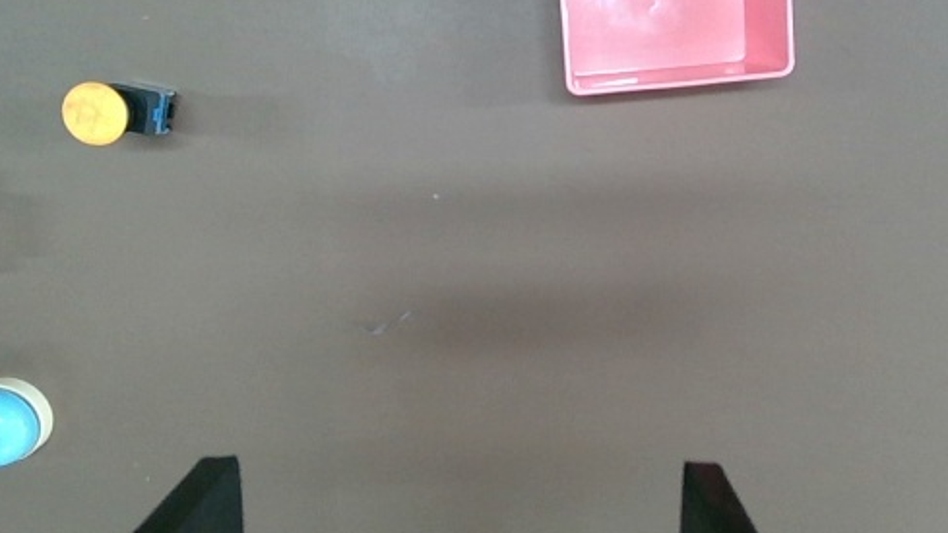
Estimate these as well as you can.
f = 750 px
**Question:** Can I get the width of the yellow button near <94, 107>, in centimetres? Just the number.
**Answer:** 4.0

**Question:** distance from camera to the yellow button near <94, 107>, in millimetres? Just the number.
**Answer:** 458

